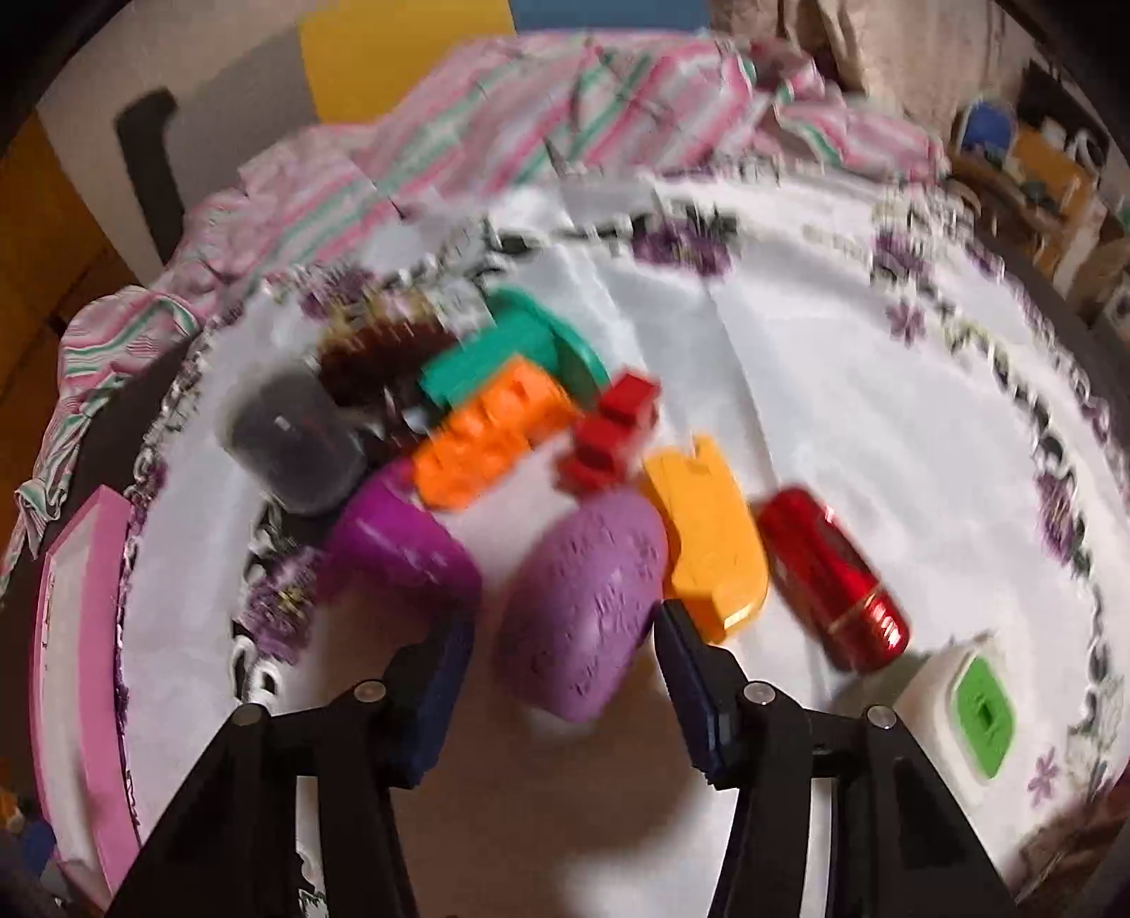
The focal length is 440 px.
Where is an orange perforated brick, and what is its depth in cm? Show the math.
Pixel: (491, 431)
Edges: (460, 406), (512, 469)
Apparent span = √((512 − 460)² + (469 − 406)²) = 82 px
Physical span ≈ 2.9 cm
Distance = focal length × physical span ÷ apparent span = 440 × 2.9 ÷ 82 = 15.6 cm
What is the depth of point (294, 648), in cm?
13.9
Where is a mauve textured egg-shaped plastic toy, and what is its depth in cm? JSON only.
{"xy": [583, 601], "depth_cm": 10.2}
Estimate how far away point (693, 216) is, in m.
0.218
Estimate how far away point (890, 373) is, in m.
0.172
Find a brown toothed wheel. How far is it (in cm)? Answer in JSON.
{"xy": [382, 354], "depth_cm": 14.1}
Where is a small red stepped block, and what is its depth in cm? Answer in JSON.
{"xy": [611, 431], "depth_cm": 14.2}
